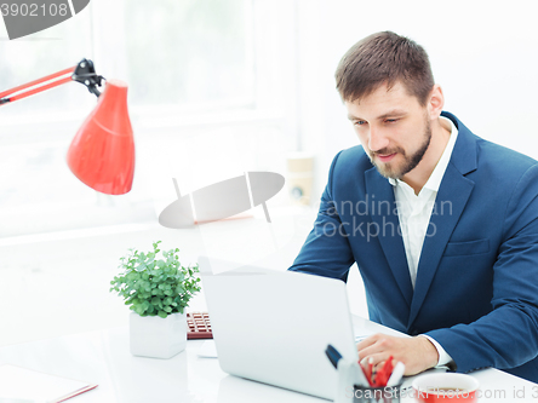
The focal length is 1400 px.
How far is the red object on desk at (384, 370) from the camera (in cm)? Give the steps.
Edge pixels: (390, 355), (377, 387)
Physical size ≈ 5.3 cm
Size in pixels = √((390 − 377)² + (387 − 355)²) = 35 px
Distance = focal length × physical size / size in pixels = 1400 × 5.3 / 35 = 212.0 cm
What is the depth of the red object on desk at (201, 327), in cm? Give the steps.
Edge pixels: (199, 312), (199, 339)
Physical size ≈ 5.1 cm
Size in pixels = 339 − 312 = 27 px
Distance = focal length × physical size / size in pixels = 1400 × 5.1 / 27 = 264.4 cm
